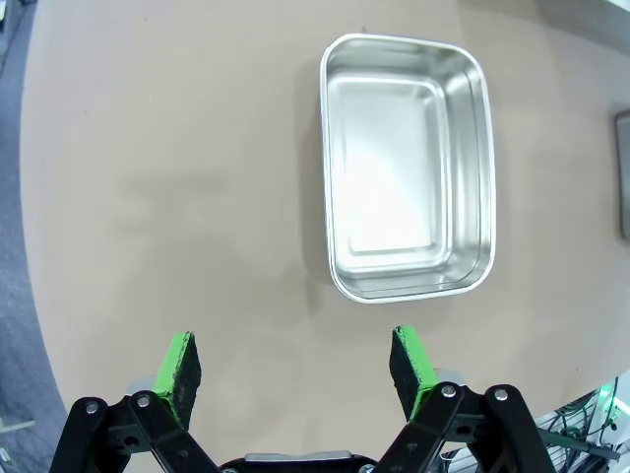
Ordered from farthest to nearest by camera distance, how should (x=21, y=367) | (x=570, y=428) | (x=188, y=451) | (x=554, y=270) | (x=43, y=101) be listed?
(x=21, y=367), (x=570, y=428), (x=554, y=270), (x=43, y=101), (x=188, y=451)

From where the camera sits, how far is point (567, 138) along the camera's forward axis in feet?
1.011

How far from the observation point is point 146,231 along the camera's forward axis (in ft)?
0.882

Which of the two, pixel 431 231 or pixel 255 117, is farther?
pixel 431 231

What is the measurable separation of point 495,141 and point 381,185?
12.5 centimetres

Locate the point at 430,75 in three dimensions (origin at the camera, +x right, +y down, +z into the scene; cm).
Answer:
(9.8, -14.1, 26.9)

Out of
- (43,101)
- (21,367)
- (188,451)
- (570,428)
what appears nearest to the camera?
(188,451)

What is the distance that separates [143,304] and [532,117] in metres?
0.407

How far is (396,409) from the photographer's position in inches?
12.53

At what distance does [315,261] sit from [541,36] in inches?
13.76

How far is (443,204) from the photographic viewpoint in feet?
0.971

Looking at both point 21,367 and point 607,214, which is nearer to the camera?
point 607,214

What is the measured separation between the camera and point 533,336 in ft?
1.085

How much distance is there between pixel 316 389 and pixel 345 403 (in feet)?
0.106

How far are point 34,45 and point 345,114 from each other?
31.3 cm

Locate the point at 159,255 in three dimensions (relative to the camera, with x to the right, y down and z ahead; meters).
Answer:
(-0.126, 0.011, 0.273)

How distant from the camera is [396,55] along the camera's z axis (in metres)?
0.248

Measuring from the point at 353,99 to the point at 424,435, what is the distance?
257mm

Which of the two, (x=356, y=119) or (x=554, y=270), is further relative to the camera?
(x=554, y=270)

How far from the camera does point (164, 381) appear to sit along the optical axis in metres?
0.102

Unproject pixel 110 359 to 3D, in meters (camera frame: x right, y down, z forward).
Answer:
(-0.186, 0.107, 0.277)

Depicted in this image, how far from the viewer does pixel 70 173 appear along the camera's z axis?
253mm

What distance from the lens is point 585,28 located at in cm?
29.7
